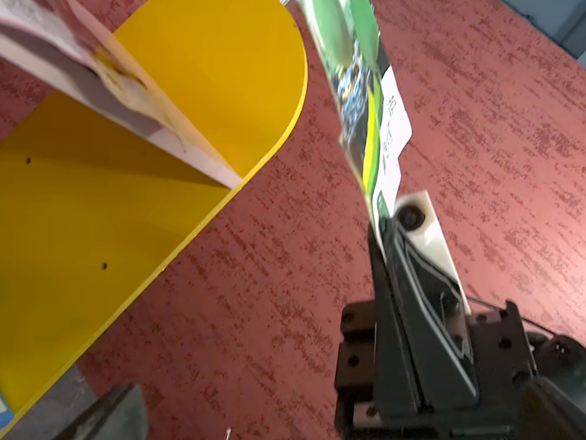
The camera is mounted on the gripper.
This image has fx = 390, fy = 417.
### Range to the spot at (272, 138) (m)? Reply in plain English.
0.349 m or so.

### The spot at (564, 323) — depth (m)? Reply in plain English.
The depth is 0.603 m.

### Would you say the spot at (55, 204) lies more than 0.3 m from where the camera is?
yes

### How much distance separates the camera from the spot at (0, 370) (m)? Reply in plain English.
About 0.380 m.

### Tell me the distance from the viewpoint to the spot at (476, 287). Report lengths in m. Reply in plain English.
I'd say 0.633 m.

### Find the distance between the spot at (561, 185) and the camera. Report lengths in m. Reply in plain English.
It's roughly 0.618 m from the lens.

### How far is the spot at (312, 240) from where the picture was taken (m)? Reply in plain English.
I'd say 0.693 m.

